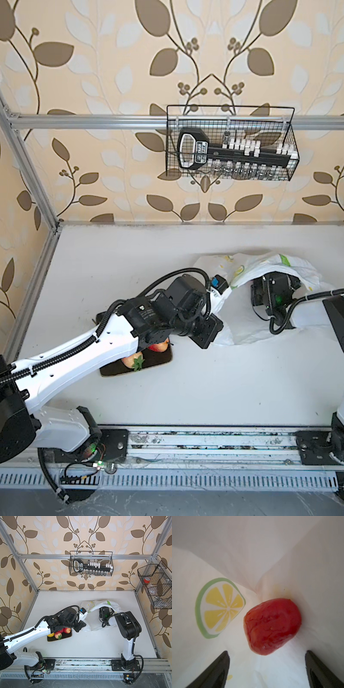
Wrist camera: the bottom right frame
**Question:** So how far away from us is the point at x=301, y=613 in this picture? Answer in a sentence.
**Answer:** The camera sees the point at x=301, y=613 at a depth of 9.2cm.

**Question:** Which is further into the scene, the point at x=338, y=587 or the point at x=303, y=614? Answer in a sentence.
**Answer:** Of the point at x=338, y=587 and the point at x=303, y=614, the one sitting further away is the point at x=303, y=614.

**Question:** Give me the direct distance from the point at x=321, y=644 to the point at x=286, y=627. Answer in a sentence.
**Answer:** The Euclidean distance from the point at x=321, y=644 to the point at x=286, y=627 measures 3.6cm.

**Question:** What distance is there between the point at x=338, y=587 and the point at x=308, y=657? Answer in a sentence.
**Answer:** The distance separating the point at x=338, y=587 and the point at x=308, y=657 is roughly 6.2cm.

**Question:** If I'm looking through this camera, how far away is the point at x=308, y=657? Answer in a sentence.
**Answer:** The depth of the point at x=308, y=657 is 8.4cm.

